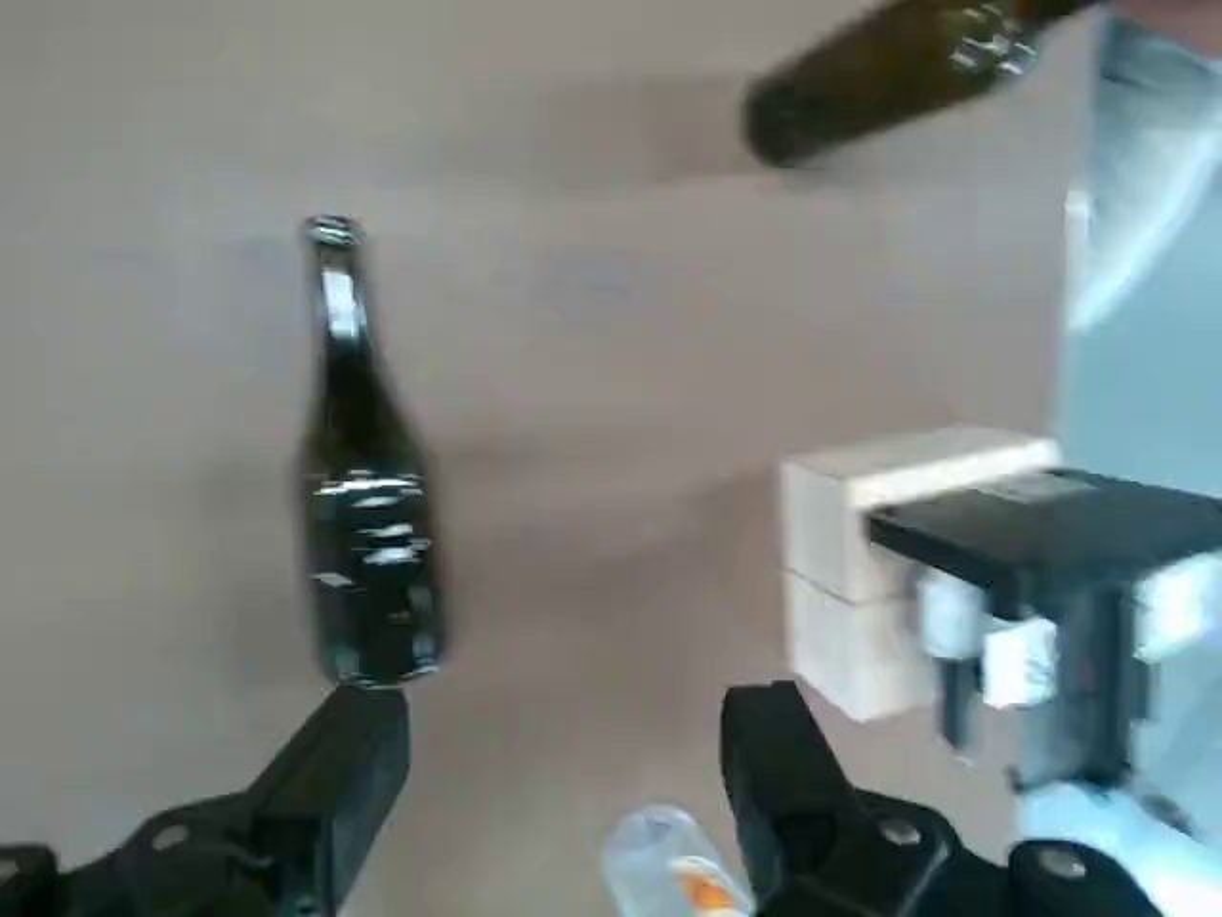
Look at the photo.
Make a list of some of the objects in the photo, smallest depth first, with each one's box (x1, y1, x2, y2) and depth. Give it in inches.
1. white wooden block: [785, 571, 936, 720], 22.4 in
2. white wooden block: [781, 428, 1060, 604], 22.5 in
3. clear plastic bottle: [603, 804, 754, 917], 23.4 in

